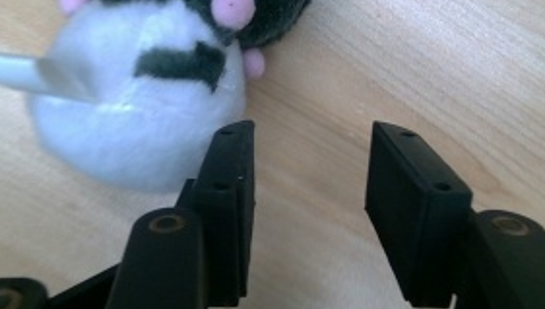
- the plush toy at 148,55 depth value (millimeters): 92
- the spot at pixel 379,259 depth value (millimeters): 148
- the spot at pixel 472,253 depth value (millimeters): 70
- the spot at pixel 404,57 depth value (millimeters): 142
